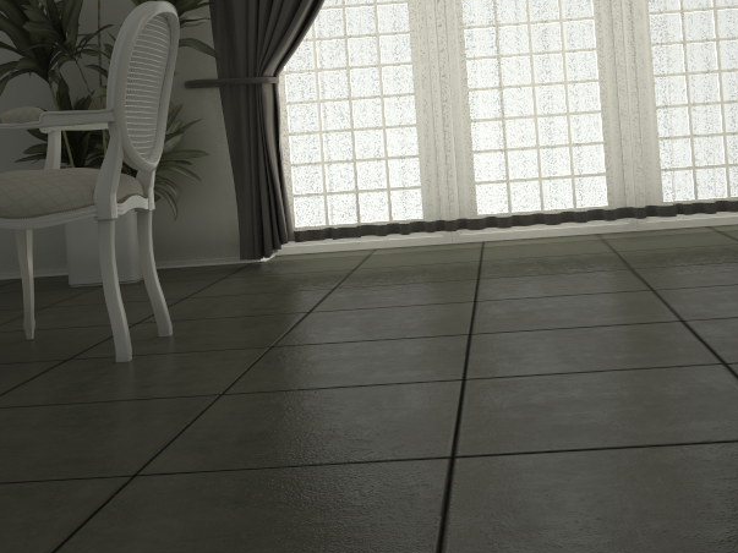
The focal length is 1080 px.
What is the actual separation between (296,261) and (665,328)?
288 cm

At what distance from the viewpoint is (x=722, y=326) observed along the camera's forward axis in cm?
299

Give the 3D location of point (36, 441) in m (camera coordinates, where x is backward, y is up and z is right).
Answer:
(-2.41, -0.34, -0.70)

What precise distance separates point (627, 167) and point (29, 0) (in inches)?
123

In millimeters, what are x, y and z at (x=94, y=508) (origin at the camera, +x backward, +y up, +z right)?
(-1922, -383, -457)

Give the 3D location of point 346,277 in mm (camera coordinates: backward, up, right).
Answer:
(-4796, 0, -95)

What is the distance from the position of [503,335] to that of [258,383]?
75 cm

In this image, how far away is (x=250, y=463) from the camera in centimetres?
210

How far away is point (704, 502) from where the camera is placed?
65.7 inches

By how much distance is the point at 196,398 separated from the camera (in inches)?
106

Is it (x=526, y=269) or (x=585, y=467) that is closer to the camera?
(x=585, y=467)

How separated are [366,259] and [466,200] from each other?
0.60 metres

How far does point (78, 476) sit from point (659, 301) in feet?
6.64

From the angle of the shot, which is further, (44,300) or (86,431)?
(44,300)

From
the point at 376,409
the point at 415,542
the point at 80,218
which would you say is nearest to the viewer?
the point at 415,542

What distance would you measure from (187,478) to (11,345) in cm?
187

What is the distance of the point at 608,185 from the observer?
5.38 metres

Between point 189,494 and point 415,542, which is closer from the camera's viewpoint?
point 415,542

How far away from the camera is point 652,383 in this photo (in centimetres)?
242

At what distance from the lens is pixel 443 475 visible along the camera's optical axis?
75.5 inches

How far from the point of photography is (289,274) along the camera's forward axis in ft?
16.6

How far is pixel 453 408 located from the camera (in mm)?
2368

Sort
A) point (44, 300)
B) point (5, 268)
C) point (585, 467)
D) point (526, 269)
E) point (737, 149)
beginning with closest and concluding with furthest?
point (585, 467) < point (526, 269) < point (44, 300) < point (737, 149) < point (5, 268)
